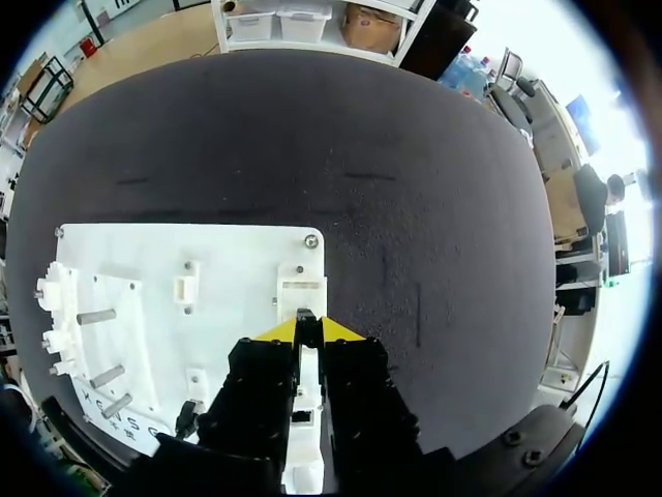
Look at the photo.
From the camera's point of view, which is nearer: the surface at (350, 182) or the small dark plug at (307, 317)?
small dark plug at (307, 317)
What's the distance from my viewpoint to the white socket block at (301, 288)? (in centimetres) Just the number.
12.3
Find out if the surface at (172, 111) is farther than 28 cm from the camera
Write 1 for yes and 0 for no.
0
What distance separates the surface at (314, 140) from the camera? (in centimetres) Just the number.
17.0
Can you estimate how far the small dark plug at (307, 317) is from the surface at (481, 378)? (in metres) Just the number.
0.232
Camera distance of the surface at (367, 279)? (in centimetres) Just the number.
16.0
